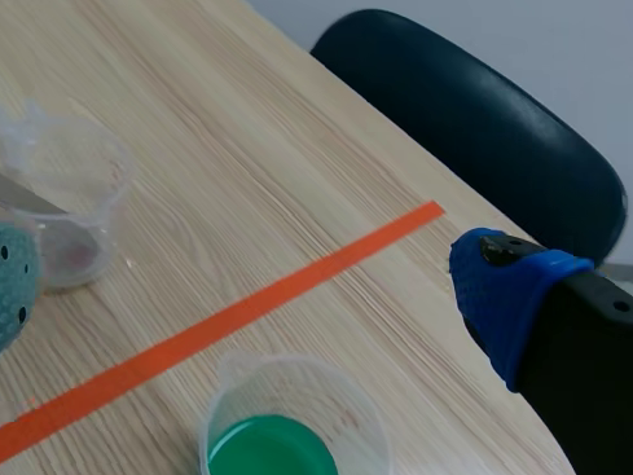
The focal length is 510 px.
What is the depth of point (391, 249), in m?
0.464
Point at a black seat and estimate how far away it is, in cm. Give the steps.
Location: (462, 111)
Edge pixels: (347, 17), (618, 235)
Span in pixels = √((618 - 347)² + (235 - 17)²) = 348 px
Actual span ≈ 41.0 cm
Depth = focal length × actual span / span in pixels = 510 × 41.0 / 348 = 60.1 cm
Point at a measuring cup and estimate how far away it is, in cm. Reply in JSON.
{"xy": [302, 390], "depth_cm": 28.0}
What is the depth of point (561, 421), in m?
0.084
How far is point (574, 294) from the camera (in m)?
0.080
